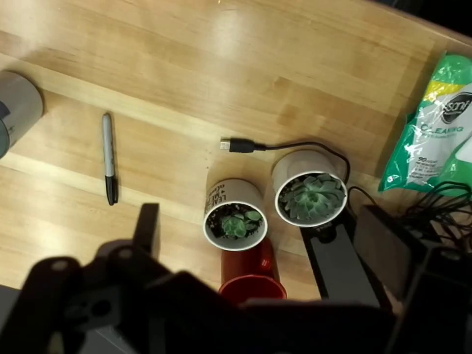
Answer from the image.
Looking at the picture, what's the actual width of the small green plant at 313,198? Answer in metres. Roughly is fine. 0.07 metres
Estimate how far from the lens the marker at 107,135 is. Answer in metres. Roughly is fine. 0.45 metres
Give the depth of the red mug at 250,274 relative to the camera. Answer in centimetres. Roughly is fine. 45 centimetres
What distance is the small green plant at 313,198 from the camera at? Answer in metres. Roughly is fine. 0.41 metres
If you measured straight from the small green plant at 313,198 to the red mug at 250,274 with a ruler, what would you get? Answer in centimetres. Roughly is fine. 13 centimetres
